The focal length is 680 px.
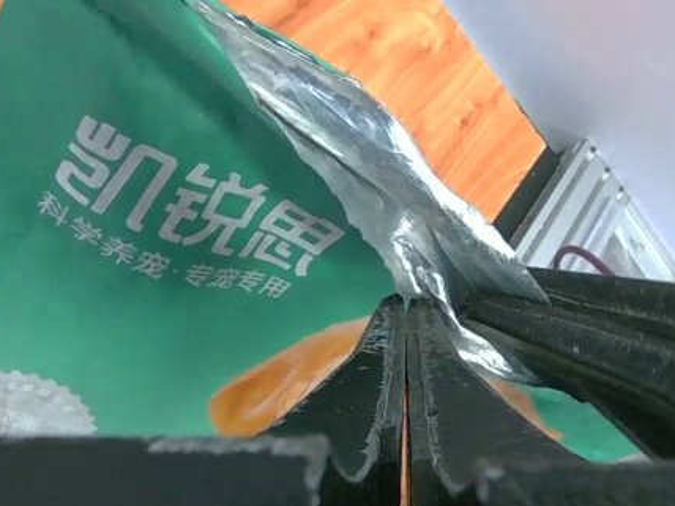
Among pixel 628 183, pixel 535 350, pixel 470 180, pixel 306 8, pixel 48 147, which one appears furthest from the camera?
pixel 628 183

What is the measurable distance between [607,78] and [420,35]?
0.206 meters

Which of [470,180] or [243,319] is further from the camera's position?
[470,180]

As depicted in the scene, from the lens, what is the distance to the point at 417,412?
0.087 meters

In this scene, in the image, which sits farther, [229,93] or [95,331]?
[95,331]

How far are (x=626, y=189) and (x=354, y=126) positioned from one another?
0.713m

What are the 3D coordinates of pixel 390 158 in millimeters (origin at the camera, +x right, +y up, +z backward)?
(10, 17, -123)

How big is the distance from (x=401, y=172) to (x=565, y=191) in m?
0.622

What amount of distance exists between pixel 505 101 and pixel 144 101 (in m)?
0.587

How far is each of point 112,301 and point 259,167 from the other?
0.051 meters

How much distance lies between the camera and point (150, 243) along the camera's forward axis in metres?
0.158

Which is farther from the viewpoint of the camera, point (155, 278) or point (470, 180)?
point (470, 180)

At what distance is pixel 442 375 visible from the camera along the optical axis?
0.326ft

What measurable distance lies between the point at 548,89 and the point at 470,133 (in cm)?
15.1

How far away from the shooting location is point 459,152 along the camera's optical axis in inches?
24.70

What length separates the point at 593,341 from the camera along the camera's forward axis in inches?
4.61

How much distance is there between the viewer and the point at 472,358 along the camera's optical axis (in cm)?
13.1

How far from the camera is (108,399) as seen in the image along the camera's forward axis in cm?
18.3

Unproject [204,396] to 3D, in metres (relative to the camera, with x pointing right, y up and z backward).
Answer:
(-0.034, -0.037, -0.181)

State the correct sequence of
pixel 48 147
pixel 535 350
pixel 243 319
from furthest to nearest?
1. pixel 243 319
2. pixel 48 147
3. pixel 535 350

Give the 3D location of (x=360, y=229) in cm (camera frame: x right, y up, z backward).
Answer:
(0.5, 0.5, -13.3)

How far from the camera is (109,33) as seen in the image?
0.136 metres

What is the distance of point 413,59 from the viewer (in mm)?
620
